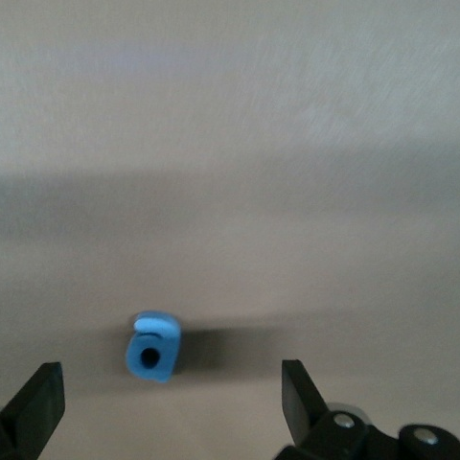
Prompt: Which way is the small blue letter at pixel (152, 348) from the fingertips, left or right, and how far in millimetres?
Response: 11 millimeters left

Prompt: Distance of the small blue letter at pixel (152, 348) from the lens?
A: 255 millimeters
B: 129 millimeters
C: 359 millimeters
D: 182 millimeters
Response: D

